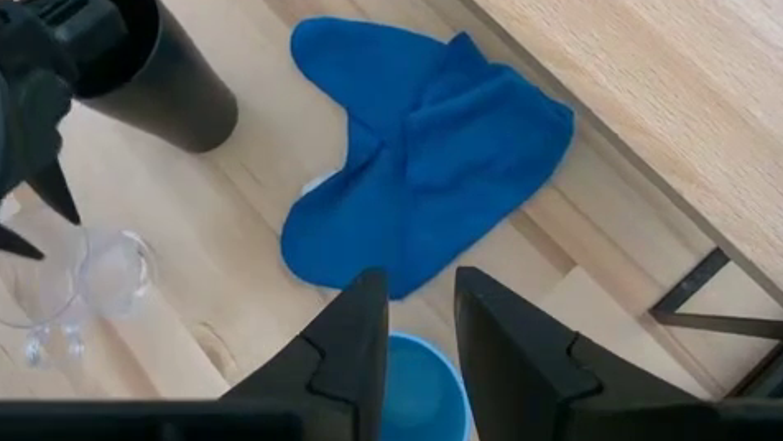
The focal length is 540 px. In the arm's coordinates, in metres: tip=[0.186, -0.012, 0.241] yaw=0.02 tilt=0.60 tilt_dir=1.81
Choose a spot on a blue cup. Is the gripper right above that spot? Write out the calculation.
Blue cup: pixel (423, 438)
Going straight down, the gripper lands at: (449, 308)
Error right in the picture: about -0.018 m
Error up in the picture: about -0.079 m
Picture right, in the arm's axes = (cos(yaw), sin(yaw)) = (cos(0.02), sin(0.02)) = (1.000, 0.020)
Picture up, in the arm's axes = (-sin(yaw), cos(yaw)) = (-0.020, 1.000)
Move = error right * picture right + error up * picture up = -0.018 * (1.000, 0.020) + (-0.079) * (-0.020, 1.000) = (-0.016, -0.079) m
Goal = tip + move = (0.186, -0.012) + (-0.016, -0.079) = (0.170, -0.091) m
Distance to move = sqrt((-0.016)^2 + (-0.079)^2) = 0.081 m
Lined up (within 0.02 m)? 0.081 >= 0.02, so no
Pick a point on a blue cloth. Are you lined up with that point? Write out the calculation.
Blue cloth: pixel (459, 134)
Going straight down, the gripper lands at: (449, 308)
Error right in the picture: about 0.009 m
Error up in the picture: about 0.115 m
Picture right, in the arm's axes = (cos(yaw), sin(yaw)) = (cos(0.02), sin(0.02)) = (1.000, 0.020)
Picture up, in the arm's axes = (-sin(yaw), cos(yaw)) = (-0.020, 1.000)
Move = error right * picture right + error up * picture up = 0.009 * (1.000, 0.020) + 0.115 * (-0.020, 1.000) = (0.007, 0.115) m
Goal = tip + move = (0.186, -0.012) + (0.007, 0.115) = (0.193, 0.103) m
Distance to move = sqrt(0.007^2 + 0.115^2) = 0.115 m
Lined up (within 0.02 m)? 0.115 >= 0.02, so no
